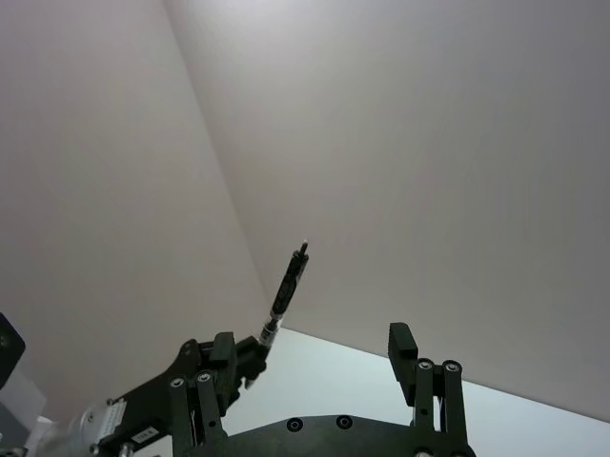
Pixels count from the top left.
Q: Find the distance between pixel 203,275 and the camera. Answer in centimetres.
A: Looks like 105.4 cm.
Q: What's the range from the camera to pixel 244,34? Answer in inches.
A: Approximately 30.7 in.
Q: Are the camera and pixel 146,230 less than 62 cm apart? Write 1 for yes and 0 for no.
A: 0
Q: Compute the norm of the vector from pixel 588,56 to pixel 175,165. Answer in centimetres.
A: Roughly 89.6 cm in a straight line.
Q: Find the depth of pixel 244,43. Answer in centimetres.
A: The camera is 79.0 cm from pixel 244,43.
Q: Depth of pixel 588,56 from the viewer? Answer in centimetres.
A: About 35.6 cm.
